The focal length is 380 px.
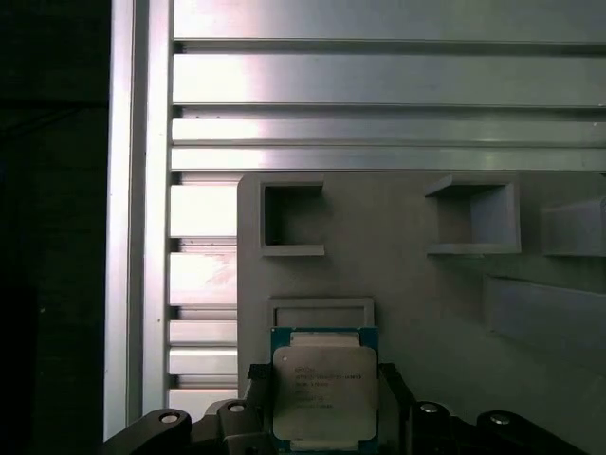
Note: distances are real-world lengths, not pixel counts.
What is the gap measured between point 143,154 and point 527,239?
0.762 ft

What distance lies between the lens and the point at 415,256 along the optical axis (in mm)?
216

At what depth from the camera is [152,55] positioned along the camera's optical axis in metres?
0.227

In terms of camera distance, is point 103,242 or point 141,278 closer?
point 141,278

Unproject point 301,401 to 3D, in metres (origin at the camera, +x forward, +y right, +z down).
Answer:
(0.150, -0.001, 0.070)

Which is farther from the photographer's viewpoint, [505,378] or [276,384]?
[505,378]

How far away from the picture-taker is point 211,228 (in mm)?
222

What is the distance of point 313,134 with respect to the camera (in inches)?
8.92

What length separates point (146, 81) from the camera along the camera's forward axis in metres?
0.227

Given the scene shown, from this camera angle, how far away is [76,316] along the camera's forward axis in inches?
40.70

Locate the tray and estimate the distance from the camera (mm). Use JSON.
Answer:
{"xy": [417, 303], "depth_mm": 214}

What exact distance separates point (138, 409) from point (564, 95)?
0.318 metres

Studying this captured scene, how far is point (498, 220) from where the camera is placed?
0.617 feet

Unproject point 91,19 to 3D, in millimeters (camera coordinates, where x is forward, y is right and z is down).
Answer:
(1083, -613, -604)

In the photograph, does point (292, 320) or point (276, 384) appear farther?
point (292, 320)

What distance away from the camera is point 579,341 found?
145 mm

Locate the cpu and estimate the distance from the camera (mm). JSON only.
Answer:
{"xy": [324, 392], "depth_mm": 150}

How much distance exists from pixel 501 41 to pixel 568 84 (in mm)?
49

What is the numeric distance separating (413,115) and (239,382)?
0.188 m
